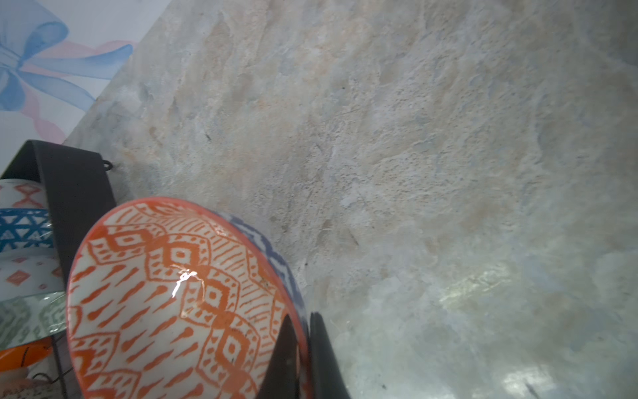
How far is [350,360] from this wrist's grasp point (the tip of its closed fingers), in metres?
0.091

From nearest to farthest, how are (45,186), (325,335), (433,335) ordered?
(325,335) → (433,335) → (45,186)

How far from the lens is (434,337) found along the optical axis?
139mm

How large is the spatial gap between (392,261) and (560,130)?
0.374 feet

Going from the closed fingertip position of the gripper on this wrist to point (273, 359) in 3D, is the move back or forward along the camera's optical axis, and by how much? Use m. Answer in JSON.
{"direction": "back", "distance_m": 0.029}

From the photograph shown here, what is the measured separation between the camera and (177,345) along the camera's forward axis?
0.130 metres

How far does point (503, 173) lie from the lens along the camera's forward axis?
131mm

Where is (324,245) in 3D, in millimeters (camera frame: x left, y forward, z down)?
(-17, 168, 32)

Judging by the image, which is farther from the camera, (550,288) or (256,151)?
(256,151)

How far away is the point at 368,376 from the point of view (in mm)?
152

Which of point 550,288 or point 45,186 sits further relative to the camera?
point 45,186

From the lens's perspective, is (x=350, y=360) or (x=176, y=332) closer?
(x=176, y=332)

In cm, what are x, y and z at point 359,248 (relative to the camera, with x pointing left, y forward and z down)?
(-4.1, 15.9, 3.2)

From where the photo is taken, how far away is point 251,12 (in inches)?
8.07

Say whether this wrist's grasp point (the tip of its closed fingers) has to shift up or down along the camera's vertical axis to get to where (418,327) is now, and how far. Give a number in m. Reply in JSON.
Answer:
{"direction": "down", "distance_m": 0.026}

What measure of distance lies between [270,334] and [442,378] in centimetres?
10.9

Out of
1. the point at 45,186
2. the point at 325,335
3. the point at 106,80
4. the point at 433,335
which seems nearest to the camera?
the point at 325,335

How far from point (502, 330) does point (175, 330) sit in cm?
18.9

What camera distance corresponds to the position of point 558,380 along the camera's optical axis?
118 mm

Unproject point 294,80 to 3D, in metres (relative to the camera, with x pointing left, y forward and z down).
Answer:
(0.006, 0.185, -0.093)

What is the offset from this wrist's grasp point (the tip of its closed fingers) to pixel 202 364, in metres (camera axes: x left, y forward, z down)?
(0.056, 0.035, 0.039)

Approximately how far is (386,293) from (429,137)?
3.99 inches

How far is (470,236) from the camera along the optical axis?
135 mm

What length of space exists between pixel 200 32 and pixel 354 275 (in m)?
0.263

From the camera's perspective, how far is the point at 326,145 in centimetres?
17.2

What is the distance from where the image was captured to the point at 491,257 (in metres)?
0.131

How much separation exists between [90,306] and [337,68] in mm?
202
